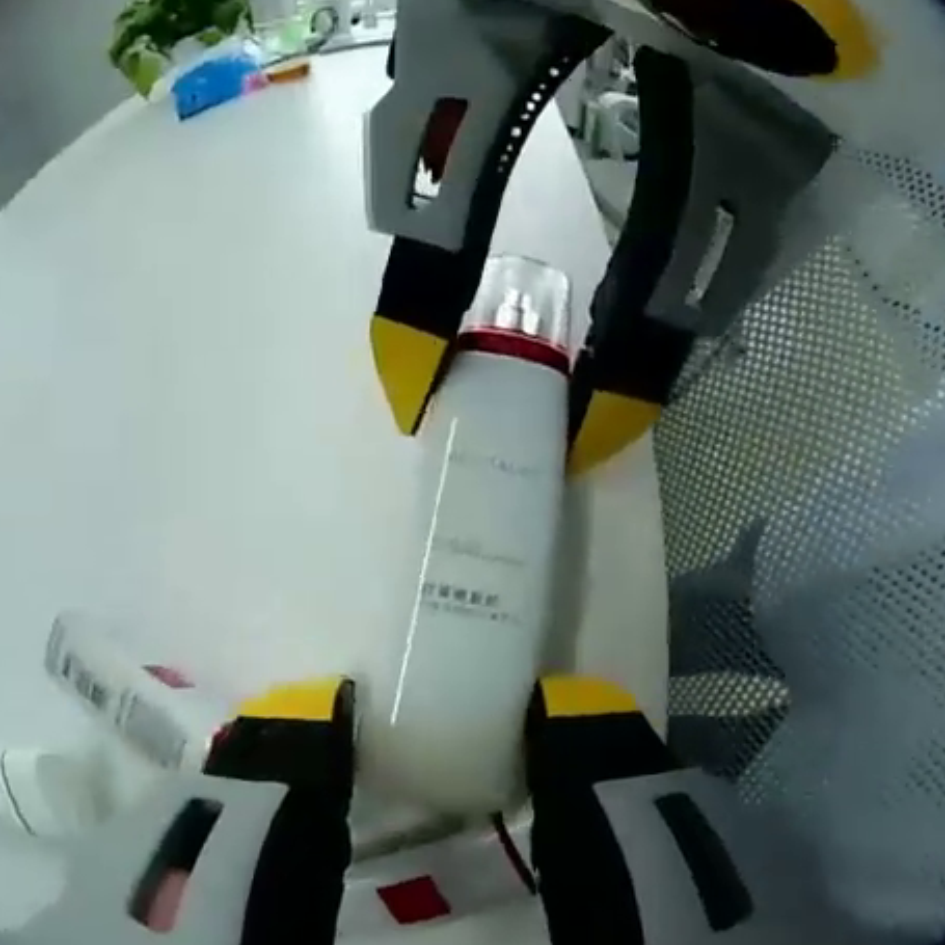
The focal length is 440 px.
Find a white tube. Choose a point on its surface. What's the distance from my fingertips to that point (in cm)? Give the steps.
Where the fingertips would meet: at (435, 648), depth ≈ 12.4 cm
White tube: at (447, 694), depth ≈ 8.7 cm
Forward = object depth − fingertip depth = 8.7 − 12.4 = -3.7 cm
Right of the fingertips ≈ 0.3 cm
Down from the fingertips ≈ -0.4 cm
Total distance = √(forward² + right² + down²) = √((-3.7)² + 0.3² + (-0.4)²) = 3.7 cm
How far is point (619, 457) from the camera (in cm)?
15.0
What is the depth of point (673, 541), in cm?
14.0
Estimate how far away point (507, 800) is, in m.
0.081
